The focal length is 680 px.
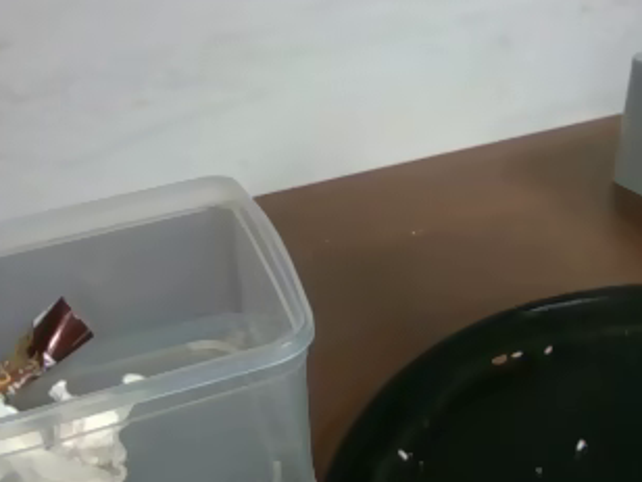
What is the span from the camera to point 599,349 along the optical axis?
0.38m

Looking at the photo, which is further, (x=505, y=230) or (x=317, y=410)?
(x=505, y=230)

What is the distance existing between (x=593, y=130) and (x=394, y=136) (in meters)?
0.21

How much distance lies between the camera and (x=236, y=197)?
0.38 m

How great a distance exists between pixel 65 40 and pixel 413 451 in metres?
0.43

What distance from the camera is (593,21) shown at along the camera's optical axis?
0.69m

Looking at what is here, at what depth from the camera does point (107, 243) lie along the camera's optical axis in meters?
0.39

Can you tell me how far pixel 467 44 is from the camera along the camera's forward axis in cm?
66.0

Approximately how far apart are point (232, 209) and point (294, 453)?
0.15 m

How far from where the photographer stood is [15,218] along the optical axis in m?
0.59

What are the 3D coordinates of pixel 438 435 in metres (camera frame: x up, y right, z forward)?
(-0.098, 0.059, 0.335)

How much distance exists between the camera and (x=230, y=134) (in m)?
0.62

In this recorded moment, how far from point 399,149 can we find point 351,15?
0.14 meters

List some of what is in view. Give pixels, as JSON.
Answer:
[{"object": "clear tub", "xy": [251, 307]}]

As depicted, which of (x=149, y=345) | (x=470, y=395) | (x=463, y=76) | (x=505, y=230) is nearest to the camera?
(x=470, y=395)

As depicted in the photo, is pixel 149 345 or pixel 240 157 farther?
pixel 240 157

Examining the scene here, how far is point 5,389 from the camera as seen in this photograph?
1.191ft

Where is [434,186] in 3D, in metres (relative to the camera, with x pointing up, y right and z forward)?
(0.049, 0.103, 0.623)
